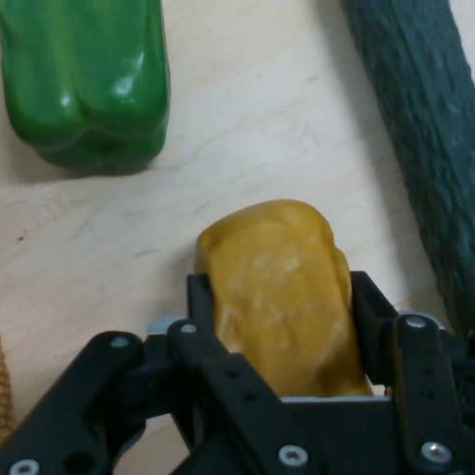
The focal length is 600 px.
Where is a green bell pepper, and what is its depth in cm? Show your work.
Pixel: (86, 66)
Opposite edges: (4, 85), (168, 85)
Span in pixels = 168 - 4 = 164 px
Real span ≈ 5.9 cm
Distance from the camera = focal length × real span / span in pixels = 600 × 5.9 / 164 = 21.6 cm
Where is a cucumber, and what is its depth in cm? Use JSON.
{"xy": [408, 42], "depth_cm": 23.0}
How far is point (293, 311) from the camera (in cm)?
17.8
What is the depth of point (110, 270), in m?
0.24
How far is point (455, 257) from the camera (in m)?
0.21
